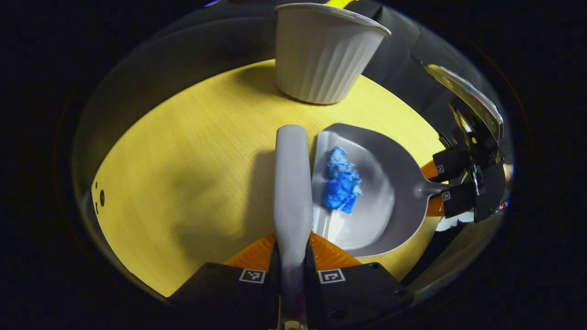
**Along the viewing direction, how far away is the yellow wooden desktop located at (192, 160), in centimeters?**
Somewhere near 21.8 cm.

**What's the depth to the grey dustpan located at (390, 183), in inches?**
It's roughly 8.6 in from the lens.

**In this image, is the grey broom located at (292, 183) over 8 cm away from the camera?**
Yes

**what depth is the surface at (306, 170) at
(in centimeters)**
Looks like 13.7 cm.

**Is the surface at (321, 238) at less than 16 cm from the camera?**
Yes

